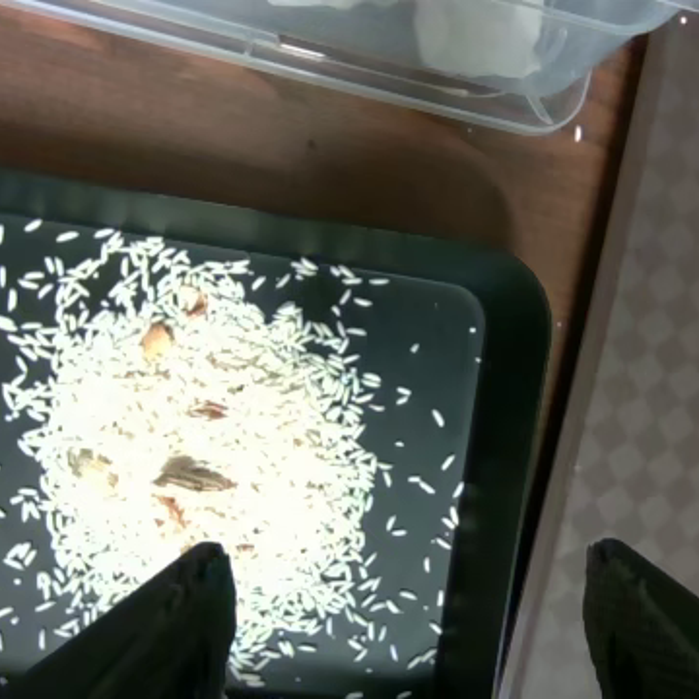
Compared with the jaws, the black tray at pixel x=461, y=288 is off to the right.
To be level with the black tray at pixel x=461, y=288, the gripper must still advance 15 centimeters.
